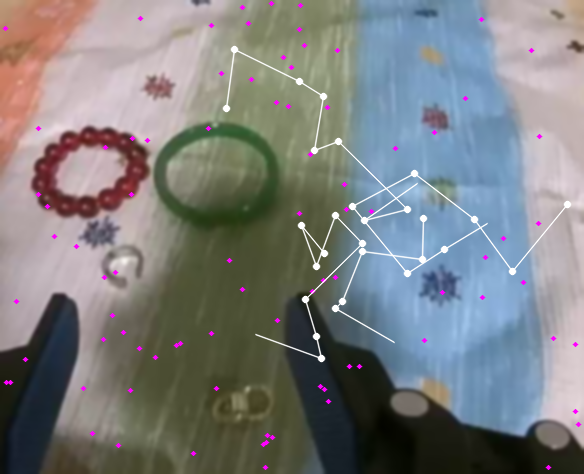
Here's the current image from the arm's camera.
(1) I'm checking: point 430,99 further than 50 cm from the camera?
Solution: No
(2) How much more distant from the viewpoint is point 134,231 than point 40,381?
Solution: Approx. 18.6 cm
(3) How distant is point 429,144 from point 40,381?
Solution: Approx. 27.7 cm
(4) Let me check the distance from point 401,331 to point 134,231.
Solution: Approx. 15.3 cm
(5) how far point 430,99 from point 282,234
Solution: Approx. 14.7 cm
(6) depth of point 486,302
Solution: Approx. 25.8 cm
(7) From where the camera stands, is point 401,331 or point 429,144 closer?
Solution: Point 401,331
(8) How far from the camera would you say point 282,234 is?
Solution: Approx. 27.5 cm
